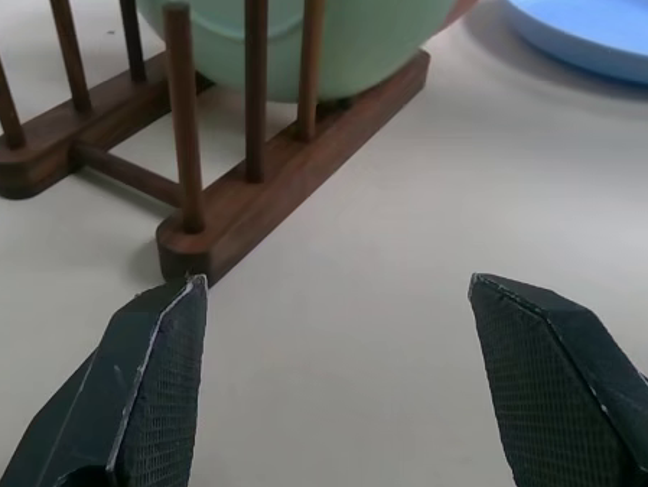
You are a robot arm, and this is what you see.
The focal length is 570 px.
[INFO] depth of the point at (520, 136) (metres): 0.308
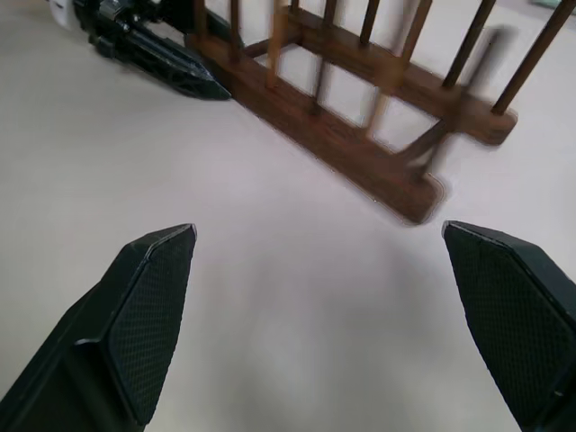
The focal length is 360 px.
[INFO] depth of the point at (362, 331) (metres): 0.147
